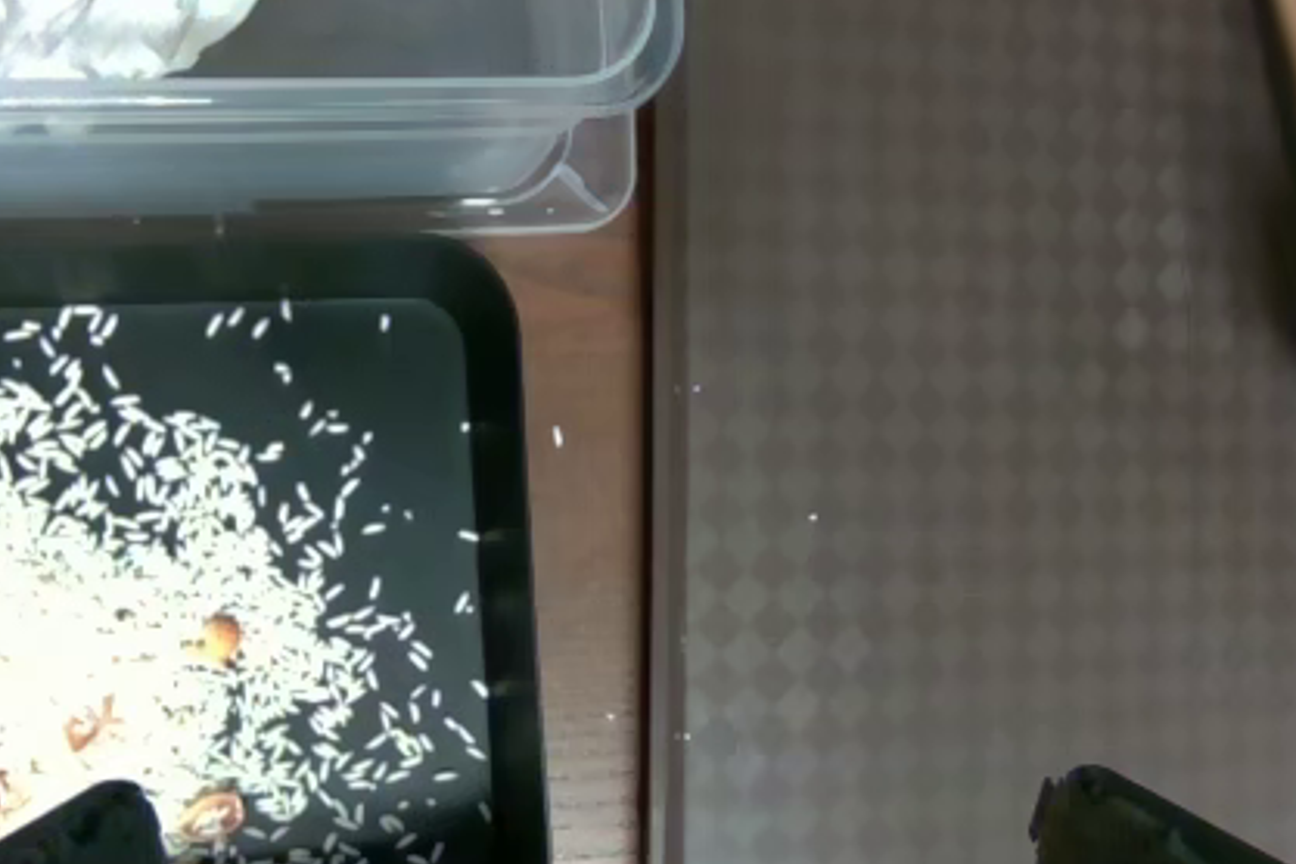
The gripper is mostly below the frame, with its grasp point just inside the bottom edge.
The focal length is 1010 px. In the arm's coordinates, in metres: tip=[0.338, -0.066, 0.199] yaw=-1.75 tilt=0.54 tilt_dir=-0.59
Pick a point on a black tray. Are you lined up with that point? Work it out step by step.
Black tray: at (421, 377)
Where the gripper would land: (422, 610)
Offset right in the image ≈ -0.001 m
Offset up in the image ≈ 0.068 m
Image right, in the arm's axes = (cos(yaw), sin(yaw)) = (cos(-1.75), sin(-1.75)) = (-0.178, -0.984)
Image up, in the arm's axes = (-sin(yaw), cos(yaw)) = (0.984, -0.178)
Move = offset right * image right + offset up * image up = -0.001 * (-0.178, -0.984) + 0.068 * (0.984, -0.178) = (0.067, -0.011) m
Goal = tip + move = (0.338, -0.066) + (0.067, -0.011) = (0.405, -0.077) m
Distance to move = sqrt(0.067^2 + (-0.011)^2) = 0.068 m
Lined up (within 0.02 m)? 0.068 >= 0.02, so no
